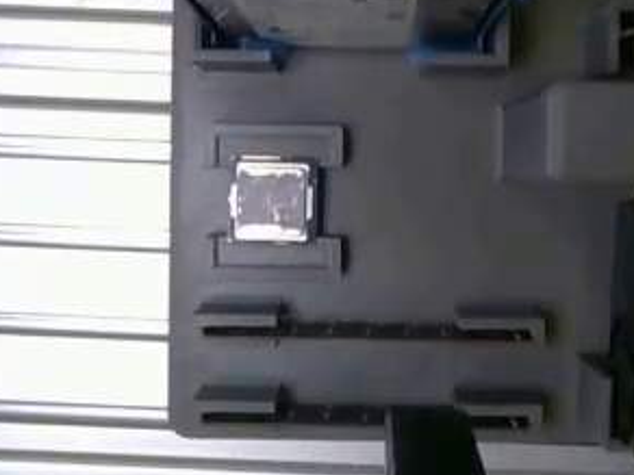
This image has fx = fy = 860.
line length the surface at [103, 352] to the surface at [64, 76]: 0.123 m
estimated 3D distance, the surface at [70, 185] to the surface at [506, 191]: 0.191 m
the surface at [77, 76] depth estimate: 0.380 m
3D distance between the surface at [77, 76] and the surface at [461, 250]: 0.185 m
